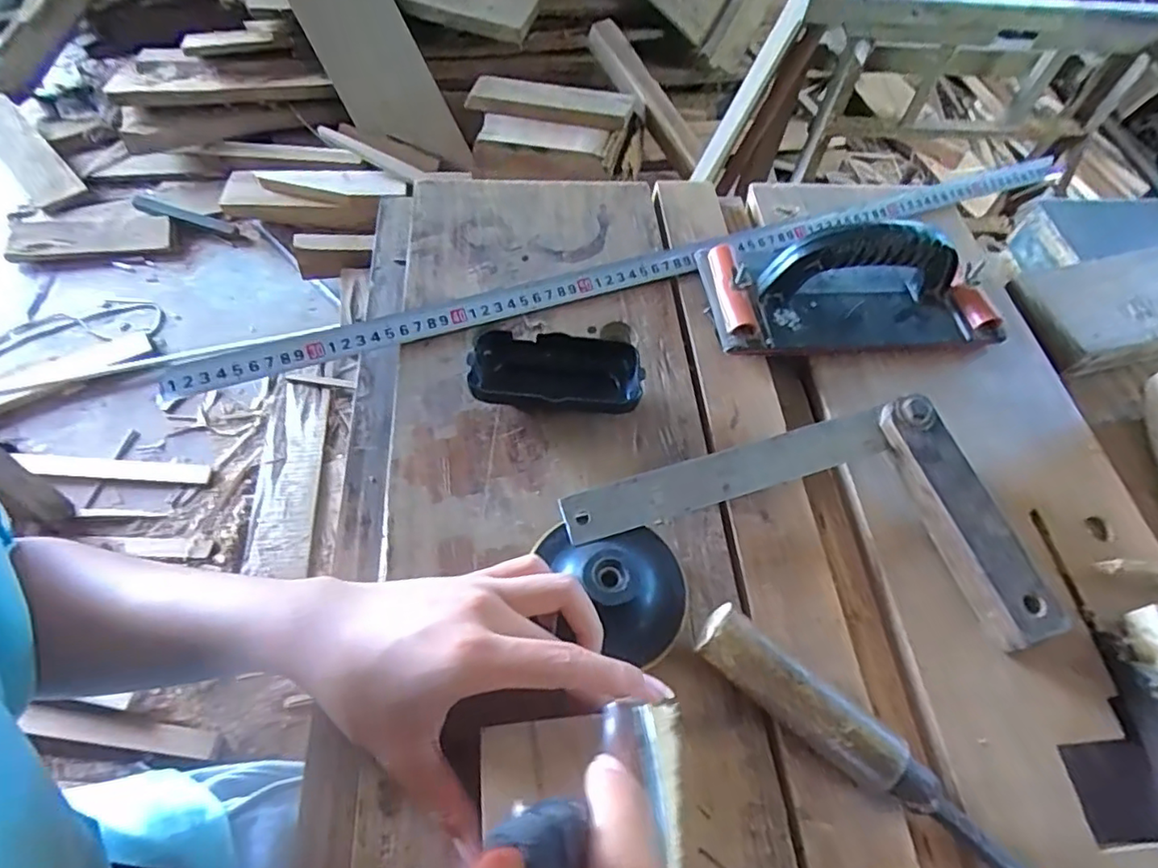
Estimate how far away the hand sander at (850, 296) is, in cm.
45.2
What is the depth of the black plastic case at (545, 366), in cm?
40.8
